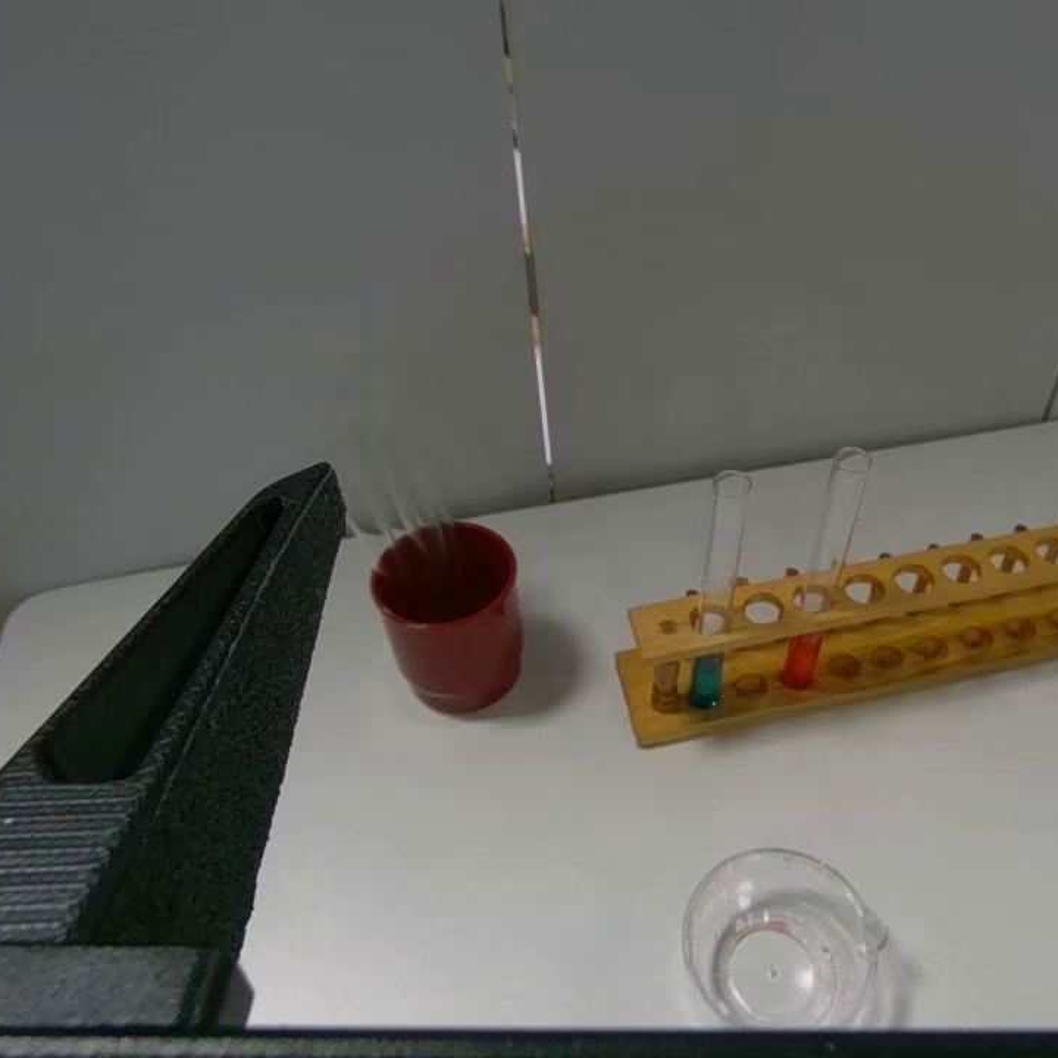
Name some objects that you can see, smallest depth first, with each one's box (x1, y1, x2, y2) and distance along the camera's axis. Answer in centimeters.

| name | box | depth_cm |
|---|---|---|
| glass test tube | [780, 447, 874, 689] | 45.0 |
| red cup | [370, 522, 523, 714] | 57.9 |

